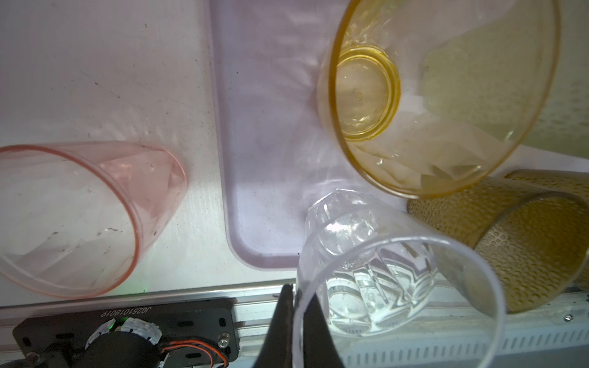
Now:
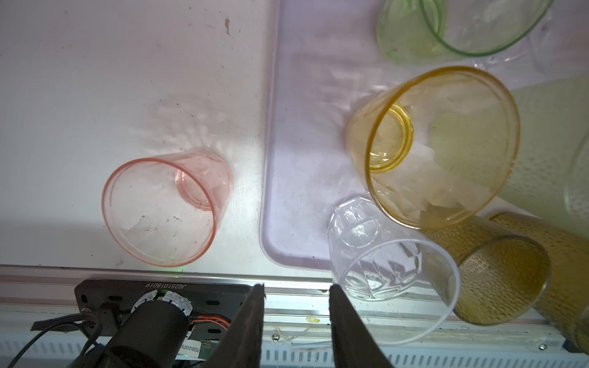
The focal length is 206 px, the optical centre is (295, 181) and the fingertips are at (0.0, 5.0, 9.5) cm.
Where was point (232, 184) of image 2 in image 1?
[183, 179]
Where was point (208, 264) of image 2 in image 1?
[174, 279]
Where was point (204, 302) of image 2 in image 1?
[176, 325]
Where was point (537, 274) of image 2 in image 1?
[576, 238]
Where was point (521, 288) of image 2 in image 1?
[555, 259]
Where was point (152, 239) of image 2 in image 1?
[68, 262]
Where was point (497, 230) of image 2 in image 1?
[523, 188]
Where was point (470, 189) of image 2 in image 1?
[484, 137]
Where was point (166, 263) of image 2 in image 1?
[85, 292]
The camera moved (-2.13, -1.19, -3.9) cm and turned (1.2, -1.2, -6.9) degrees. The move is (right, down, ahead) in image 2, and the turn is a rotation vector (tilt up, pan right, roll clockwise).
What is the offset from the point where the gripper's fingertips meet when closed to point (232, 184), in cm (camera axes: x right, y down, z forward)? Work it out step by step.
Match in image 1: (183, 179)
Lens distortion: small
With the camera's turn undone = (183, 179) rotated by (-1.2, 1.2, 6.9) degrees = (189, 170)
Disparity in x = 189 - 232 = -43 px
Pixels from centre = 189 - 295 = -106 px
Depth = (focal length * move right - pixels from centre * move ahead) / disparity = (206 * (-2.13) - (-106) * (-3.9)) / (-43) = (-438.78 - 413.4) / (-43) = -852.18 / (-43) = 19.8 cm
Right of the camera = (x - centre x) * depth / focal length = (232 - 295) * 19.8 / 206 = -6.1 cm
Down from the camera = (y - centre y) * depth / focal length = (184 - 181) * 19.8 / 206 = 0.3 cm
From the fingertips = (right, down, depth) - fingertips = (-6.1, 0.3, 19.8) - (0.0, 5.0, 9.5) = (-6.1, -4.7, 10.3) cm
Between the fingers? no
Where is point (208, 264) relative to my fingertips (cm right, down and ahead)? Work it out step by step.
Match in image 1: (174, 279)
Lens distortion: small
With the camera's turn undone = (174, 279) rotated by (-1.2, 1.2, 6.9) degrees = (168, 268)
Disparity in x = 168 - 208 = -40 px
Pixels from centre = 168 - 295 = -127 px
Depth = (focal length * move right - pixels from centre * move ahead) / disparity = (206 * (-2.13) - (-127) * (-3.9)) / (-40) = (-438.78 - 495.3) / (-40) = -934.08 / (-40) = 23.4 cm
Right of the camera ≈ -9.9 cm
Down from the camera ≈ 8.8 cm
From the fingertips = (right, down, depth) - fingertips = (-9.9, 8.8, 23.4) - (0.0, 5.0, 9.5) = (-9.9, 3.8, 13.9) cm
Between the fingers? no
